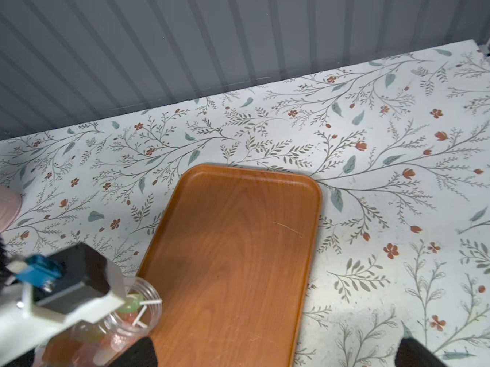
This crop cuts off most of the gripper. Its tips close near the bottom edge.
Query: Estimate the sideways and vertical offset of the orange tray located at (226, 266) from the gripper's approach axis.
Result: Shift 7.1 centimeters left and 11.0 centimeters down.
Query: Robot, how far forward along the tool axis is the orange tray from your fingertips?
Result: Around 19.0 centimeters to go.
